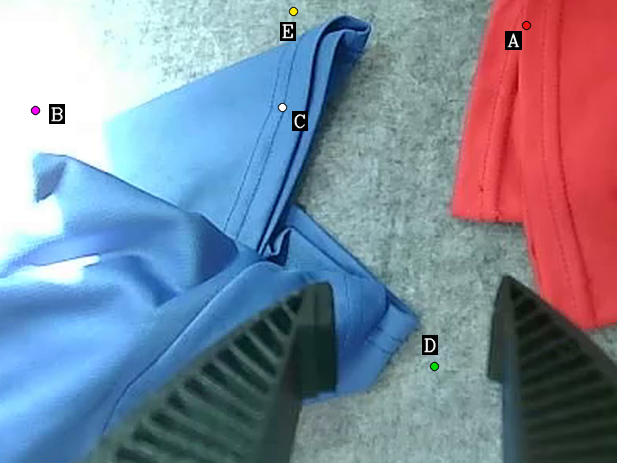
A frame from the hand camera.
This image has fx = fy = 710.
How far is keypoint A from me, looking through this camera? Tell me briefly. 10.7 inches, roughly.
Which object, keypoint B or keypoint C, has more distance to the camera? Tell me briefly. Probably keypoint B.
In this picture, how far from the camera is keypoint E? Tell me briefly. Roughly 12.7 inches from the viewpoint.
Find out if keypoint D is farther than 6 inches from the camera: Yep
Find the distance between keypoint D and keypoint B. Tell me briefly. Best guess: 9.0 inches.
